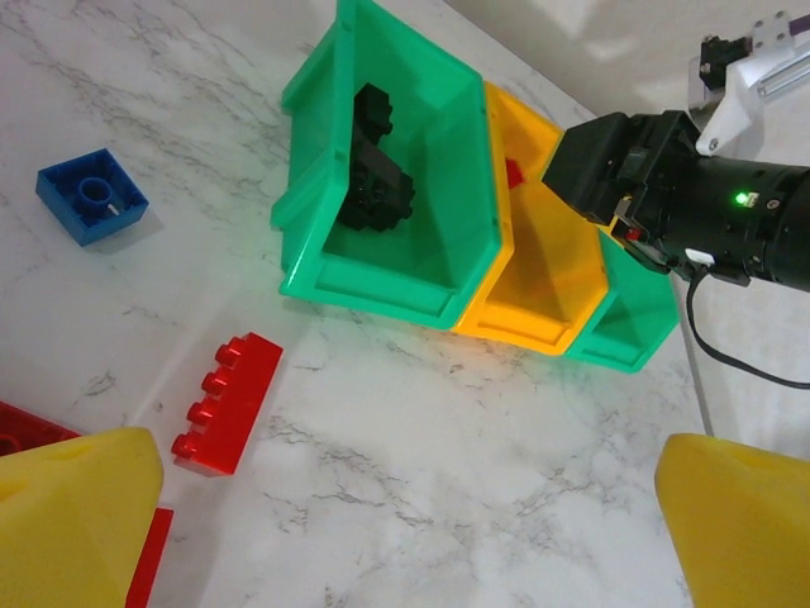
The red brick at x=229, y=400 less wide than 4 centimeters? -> yep
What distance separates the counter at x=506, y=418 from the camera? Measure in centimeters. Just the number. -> 37.9
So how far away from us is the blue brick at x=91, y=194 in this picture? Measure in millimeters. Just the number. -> 227
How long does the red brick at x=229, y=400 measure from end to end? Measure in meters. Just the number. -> 0.065
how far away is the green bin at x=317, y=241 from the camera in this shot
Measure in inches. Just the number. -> 9.9
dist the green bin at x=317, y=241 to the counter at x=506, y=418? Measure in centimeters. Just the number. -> 21.5
